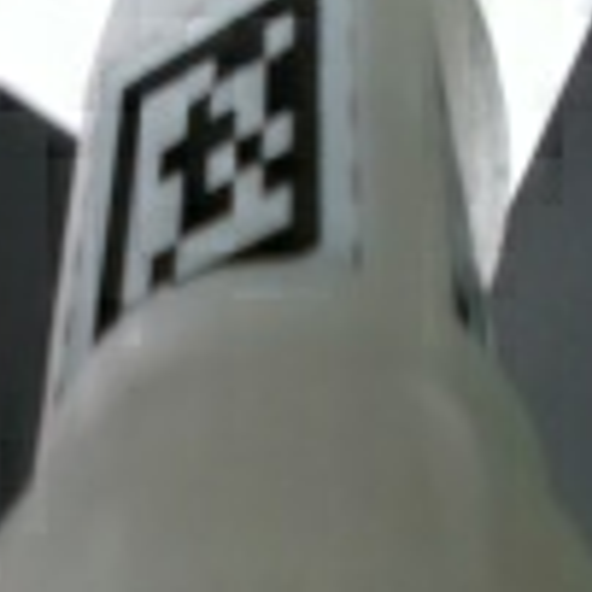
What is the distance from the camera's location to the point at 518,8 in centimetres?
18.4

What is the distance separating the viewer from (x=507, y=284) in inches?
9.73

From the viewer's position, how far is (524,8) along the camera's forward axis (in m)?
0.18

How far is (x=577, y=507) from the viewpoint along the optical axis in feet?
0.91

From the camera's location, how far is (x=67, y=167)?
22.6cm

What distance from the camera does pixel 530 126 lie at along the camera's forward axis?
192mm

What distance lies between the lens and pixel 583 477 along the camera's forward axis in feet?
0.89

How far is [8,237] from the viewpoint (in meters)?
0.23
